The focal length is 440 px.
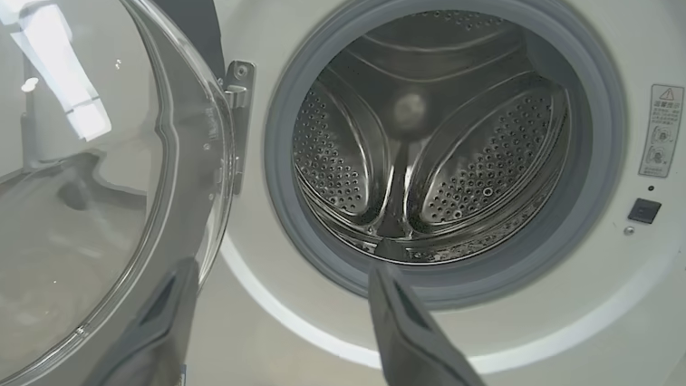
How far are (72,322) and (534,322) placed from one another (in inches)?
18.39

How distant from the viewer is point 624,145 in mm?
448

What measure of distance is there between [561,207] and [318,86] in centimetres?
27.3

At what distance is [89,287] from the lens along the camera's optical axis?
12.23 inches

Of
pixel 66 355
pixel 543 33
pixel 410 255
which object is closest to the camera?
pixel 66 355

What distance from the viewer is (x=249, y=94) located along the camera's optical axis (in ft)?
1.522

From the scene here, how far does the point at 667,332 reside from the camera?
18.83 inches

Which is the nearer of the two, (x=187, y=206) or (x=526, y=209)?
(x=187, y=206)

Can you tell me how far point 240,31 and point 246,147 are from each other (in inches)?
4.53

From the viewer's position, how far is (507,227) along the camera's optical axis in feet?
1.677

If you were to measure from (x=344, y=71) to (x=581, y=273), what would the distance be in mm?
322

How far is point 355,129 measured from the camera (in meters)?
0.495

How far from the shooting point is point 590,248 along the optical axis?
1.577ft

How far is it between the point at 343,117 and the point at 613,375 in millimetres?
406

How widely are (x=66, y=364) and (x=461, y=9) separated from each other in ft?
1.456

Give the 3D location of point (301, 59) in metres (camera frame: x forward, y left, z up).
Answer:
(0.449, 0.042, 0.131)

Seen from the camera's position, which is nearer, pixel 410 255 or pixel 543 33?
pixel 543 33

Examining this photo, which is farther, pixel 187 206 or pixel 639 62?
pixel 639 62

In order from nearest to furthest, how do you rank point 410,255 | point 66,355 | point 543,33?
point 66,355 → point 543,33 → point 410,255

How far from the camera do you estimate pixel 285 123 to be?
1.544ft

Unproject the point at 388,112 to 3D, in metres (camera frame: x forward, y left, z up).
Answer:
(0.490, -0.046, 0.084)

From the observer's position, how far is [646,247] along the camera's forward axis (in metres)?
0.470

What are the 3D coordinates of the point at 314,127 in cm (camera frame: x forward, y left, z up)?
(48.1, 3.1, 7.0)
